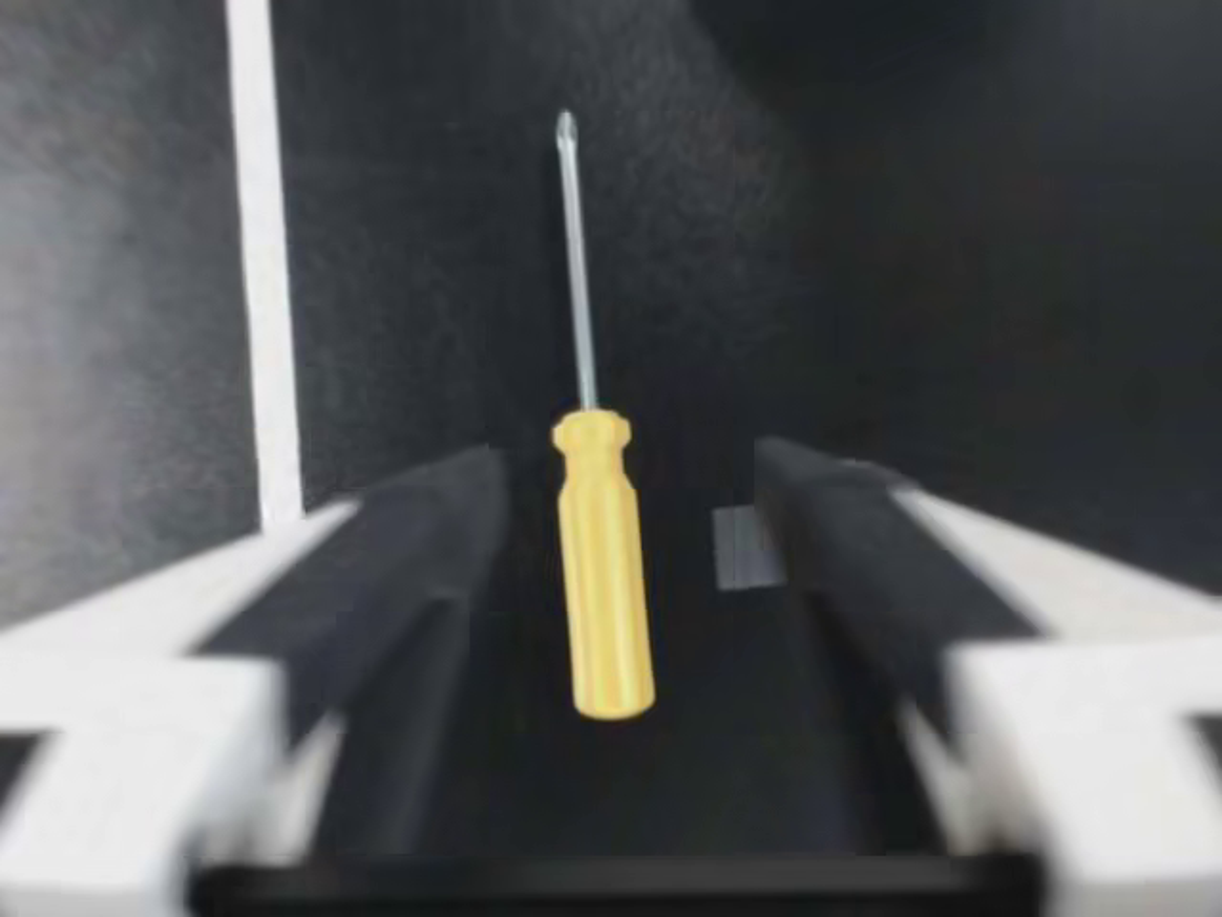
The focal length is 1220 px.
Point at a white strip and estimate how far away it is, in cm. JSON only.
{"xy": [258, 251], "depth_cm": 28.0}
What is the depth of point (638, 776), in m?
0.277
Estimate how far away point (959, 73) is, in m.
0.296
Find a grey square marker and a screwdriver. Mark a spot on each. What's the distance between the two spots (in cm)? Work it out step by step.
Grey square marker: at (743, 547), depth ≈ 28.3 cm
Screwdriver: at (594, 430), depth ≈ 27.3 cm
Gap across the image ≈ 4.4 cm
Depth gap = 28.3 - 27.3 = 1.0 cm
Distance = sqrt(gap across the image^2 + depth gap^2) = sqrt(4.4^2 + 1.0^2) = 4.5 cm
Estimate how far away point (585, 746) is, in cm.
27.6
